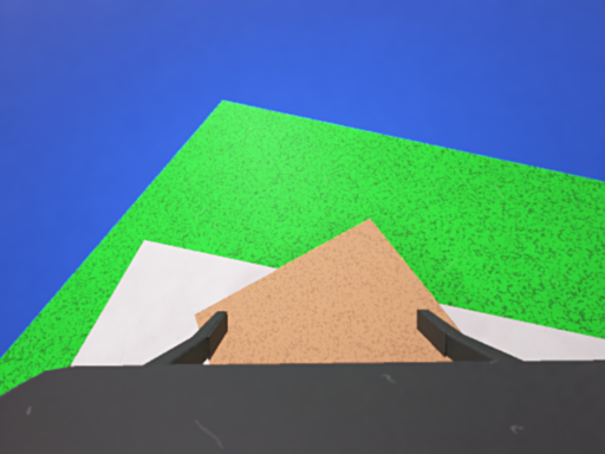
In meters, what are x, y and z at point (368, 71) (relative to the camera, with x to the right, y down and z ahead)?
(0.335, -0.793, 1.467)

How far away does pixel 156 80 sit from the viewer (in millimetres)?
1694

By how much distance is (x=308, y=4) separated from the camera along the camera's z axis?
6.290 feet

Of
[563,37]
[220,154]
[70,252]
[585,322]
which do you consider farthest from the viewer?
[563,37]

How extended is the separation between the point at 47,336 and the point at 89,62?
232.0cm

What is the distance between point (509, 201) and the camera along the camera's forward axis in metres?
0.332

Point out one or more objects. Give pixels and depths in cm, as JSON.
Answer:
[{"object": "box", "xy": [331, 307], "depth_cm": 24.4}]

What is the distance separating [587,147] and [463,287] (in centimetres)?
123.1

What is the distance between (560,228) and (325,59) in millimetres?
1566

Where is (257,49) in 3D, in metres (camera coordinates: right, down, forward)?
(-0.273, -1.065, 1.721)

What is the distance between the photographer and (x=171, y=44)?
189.5 cm

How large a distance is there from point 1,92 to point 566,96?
316.0cm

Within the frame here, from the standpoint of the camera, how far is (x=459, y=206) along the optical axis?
1.108 feet

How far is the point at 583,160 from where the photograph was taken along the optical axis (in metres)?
1.037

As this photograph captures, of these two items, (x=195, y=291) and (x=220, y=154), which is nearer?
(x=195, y=291)

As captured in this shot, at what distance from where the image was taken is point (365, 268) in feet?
0.843

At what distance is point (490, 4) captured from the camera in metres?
1.623

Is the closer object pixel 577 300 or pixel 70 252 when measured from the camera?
pixel 577 300
